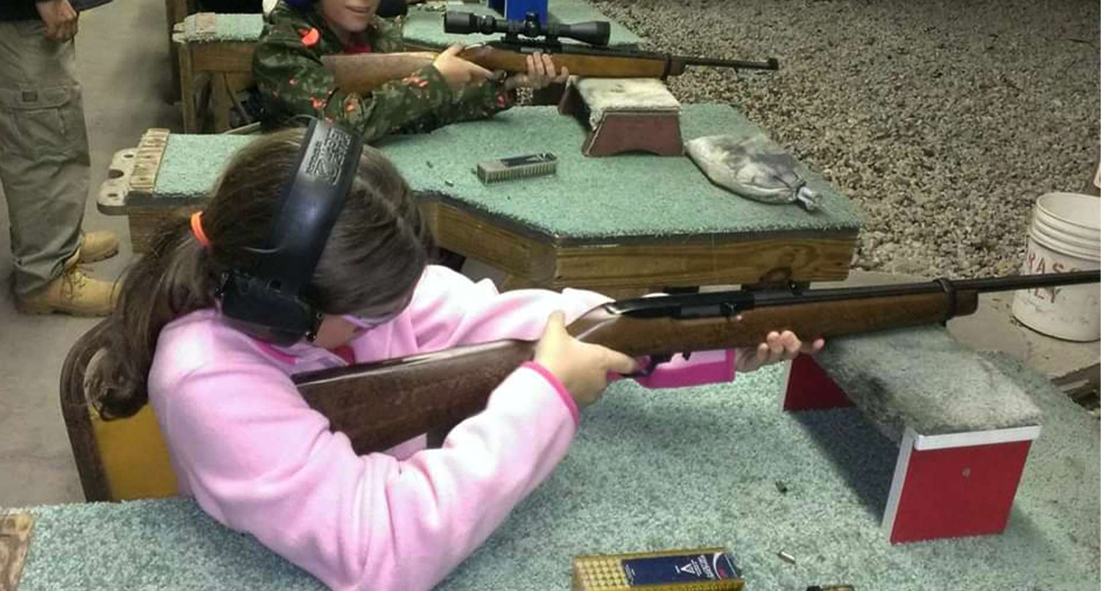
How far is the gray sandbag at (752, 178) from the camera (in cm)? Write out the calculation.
Edges: (684, 144), (819, 208)
Physical size ~ 38.2 cm
Size in pixels = sqrt((819 - 684)**2 + (208 - 144)**2) = 149 px
Focal length ~ 1040 px
Depth = focal length * physical size / size in pixels = 1040 * 38.2 / 149 = 266.6 cm
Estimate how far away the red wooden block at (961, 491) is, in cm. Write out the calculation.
Edges: (889, 540), (1039, 426)
Physical size ~ 28.2 cm
Size in pixels = sqrt((1039 - 889)**2 + (540 - 426)**2) = 188 px
Depth = focal length * physical size / size in pixels = 1040 * 28.2 / 188 = 156.0 cm
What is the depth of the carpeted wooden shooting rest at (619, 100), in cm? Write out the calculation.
Edges: (573, 81), (680, 107)
Physical size ~ 30.7 cm
Size in pixels = sqrt((680 - 573)**2 + (107 - 81)**2) = 110 px
Depth = focal length * physical size / size in pixels = 1040 * 30.7 / 110 = 290.3 cm
